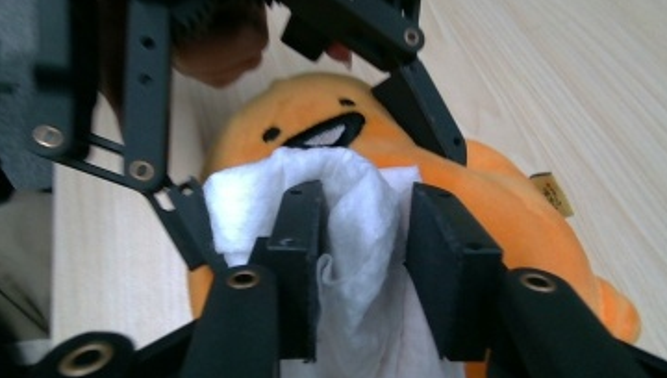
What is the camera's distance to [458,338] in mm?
71

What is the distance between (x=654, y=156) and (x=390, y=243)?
242 mm

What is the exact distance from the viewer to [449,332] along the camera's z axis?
71mm

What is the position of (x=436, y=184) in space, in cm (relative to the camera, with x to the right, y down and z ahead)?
(2.7, -0.1, 10.5)

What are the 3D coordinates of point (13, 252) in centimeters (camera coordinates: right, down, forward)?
(-21.0, 4.2, 25.9)

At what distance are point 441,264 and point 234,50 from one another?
115 mm

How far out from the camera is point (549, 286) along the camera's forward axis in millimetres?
64

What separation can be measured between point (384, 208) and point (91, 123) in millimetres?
78

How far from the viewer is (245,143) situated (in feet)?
0.408

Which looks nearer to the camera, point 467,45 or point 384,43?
point 384,43

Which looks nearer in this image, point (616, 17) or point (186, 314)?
point (186, 314)

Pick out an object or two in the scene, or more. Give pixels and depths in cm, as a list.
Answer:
- white wipe (349, 232): 8.5 cm

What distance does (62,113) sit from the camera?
3.60 inches

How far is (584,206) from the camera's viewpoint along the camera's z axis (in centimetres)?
22.1

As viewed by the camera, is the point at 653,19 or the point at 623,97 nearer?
the point at 623,97

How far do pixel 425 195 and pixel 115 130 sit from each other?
0.663 ft

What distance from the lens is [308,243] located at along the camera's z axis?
67mm

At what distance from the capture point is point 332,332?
0.081 m
